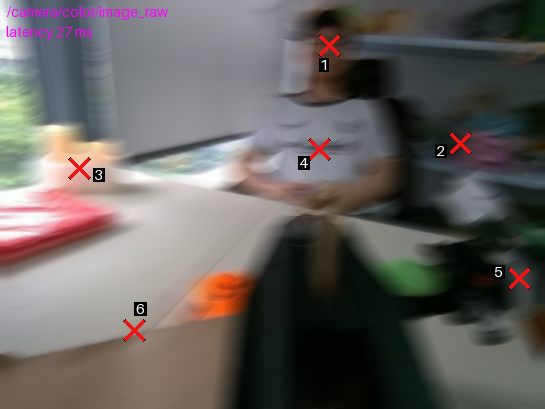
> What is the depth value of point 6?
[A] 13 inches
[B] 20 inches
A
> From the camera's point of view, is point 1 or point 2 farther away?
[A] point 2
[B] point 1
A
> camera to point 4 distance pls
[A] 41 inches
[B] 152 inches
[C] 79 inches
A
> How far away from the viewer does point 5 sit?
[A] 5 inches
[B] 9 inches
B
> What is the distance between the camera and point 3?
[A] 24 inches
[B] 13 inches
A
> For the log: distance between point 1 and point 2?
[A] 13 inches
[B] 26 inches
B
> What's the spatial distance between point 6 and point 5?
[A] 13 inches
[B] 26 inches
A
